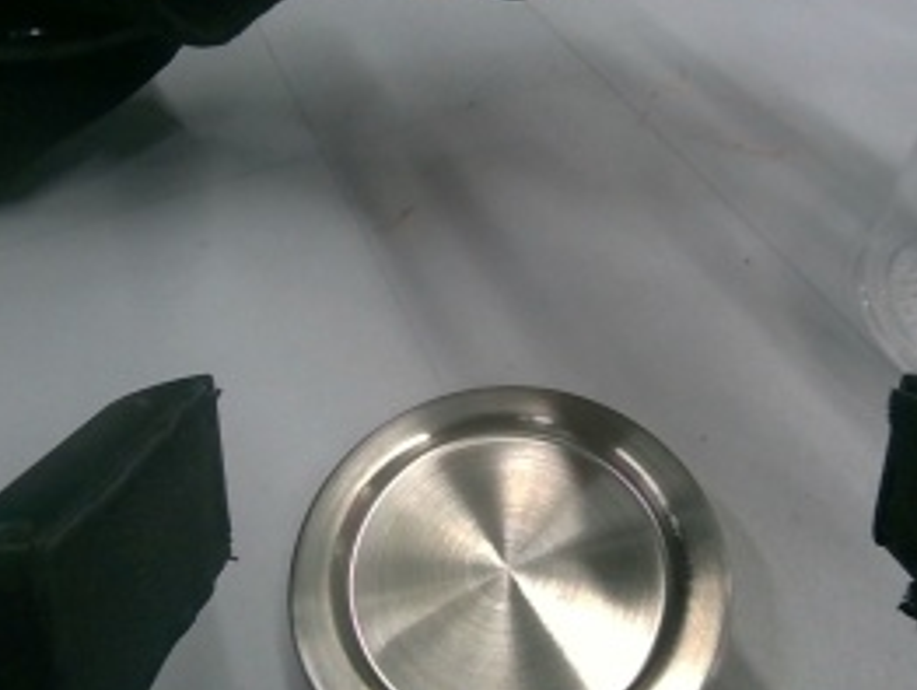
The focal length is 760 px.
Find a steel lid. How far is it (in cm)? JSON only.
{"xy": [512, 583], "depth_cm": 12.3}
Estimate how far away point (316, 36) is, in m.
0.268
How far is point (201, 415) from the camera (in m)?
0.088
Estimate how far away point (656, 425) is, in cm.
16.1
